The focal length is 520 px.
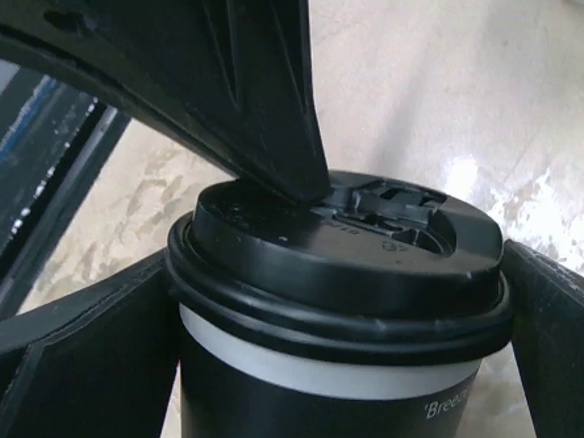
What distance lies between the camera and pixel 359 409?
103mm

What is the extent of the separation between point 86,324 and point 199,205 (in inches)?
1.60

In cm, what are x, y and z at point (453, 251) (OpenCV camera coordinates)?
(3.8, 0.8, 12.0)

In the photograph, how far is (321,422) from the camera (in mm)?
104

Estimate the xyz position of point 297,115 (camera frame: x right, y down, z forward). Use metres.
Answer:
(0.002, -0.030, 0.148)

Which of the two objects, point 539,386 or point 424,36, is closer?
point 539,386

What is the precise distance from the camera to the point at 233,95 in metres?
0.133

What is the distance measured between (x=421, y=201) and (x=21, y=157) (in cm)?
33.4

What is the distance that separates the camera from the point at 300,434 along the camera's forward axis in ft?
0.345

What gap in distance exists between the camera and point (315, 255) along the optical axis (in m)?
0.100

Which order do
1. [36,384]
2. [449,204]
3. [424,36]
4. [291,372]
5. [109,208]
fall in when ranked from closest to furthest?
[36,384] < [291,372] < [449,204] < [424,36] < [109,208]

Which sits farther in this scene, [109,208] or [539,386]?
[109,208]

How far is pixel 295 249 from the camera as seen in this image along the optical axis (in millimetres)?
102

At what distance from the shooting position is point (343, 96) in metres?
0.287

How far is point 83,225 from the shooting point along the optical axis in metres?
0.335

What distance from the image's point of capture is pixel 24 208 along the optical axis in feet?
1.193

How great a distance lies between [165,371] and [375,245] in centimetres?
5.9

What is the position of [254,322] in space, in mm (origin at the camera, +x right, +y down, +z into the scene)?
(-7, 20, 102)

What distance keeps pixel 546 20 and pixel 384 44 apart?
0.088 meters

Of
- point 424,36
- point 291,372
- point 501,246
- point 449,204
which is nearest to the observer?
point 291,372

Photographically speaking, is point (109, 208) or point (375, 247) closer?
point (375, 247)
